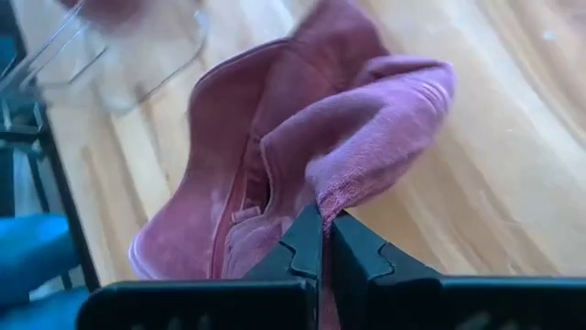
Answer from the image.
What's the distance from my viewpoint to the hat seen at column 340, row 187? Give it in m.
0.104

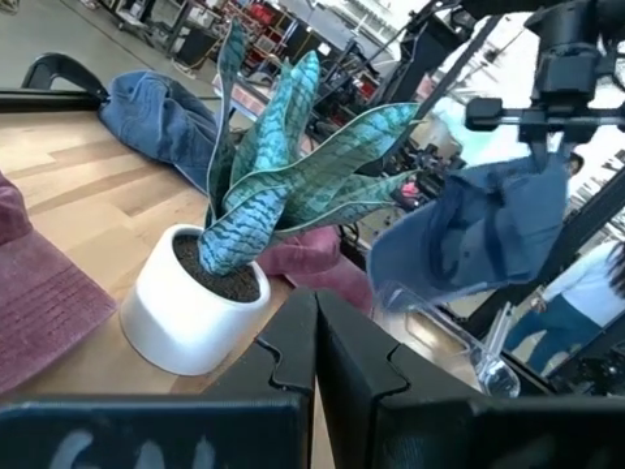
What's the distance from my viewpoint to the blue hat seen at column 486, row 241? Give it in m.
0.517

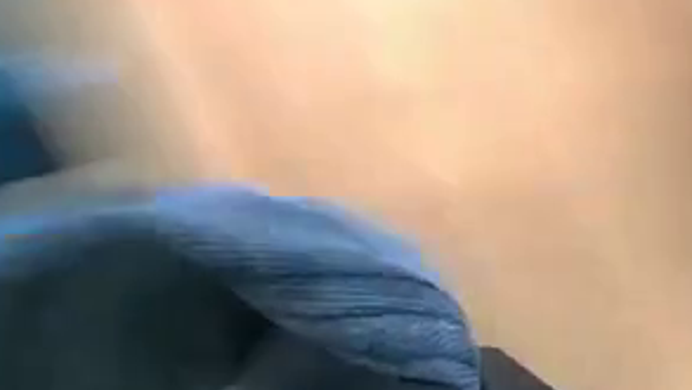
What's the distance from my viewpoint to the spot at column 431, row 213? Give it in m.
0.236

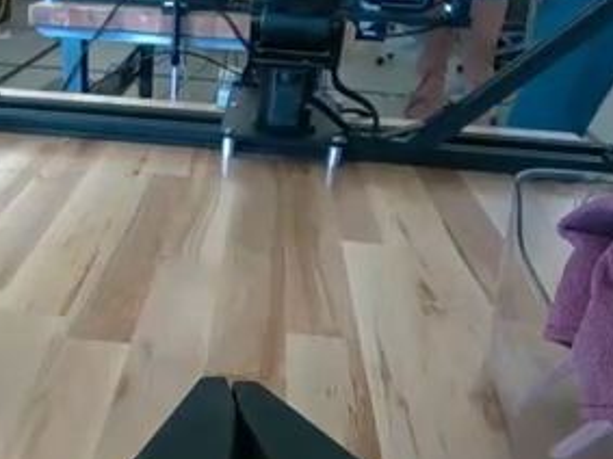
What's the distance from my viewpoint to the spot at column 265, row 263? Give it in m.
0.472

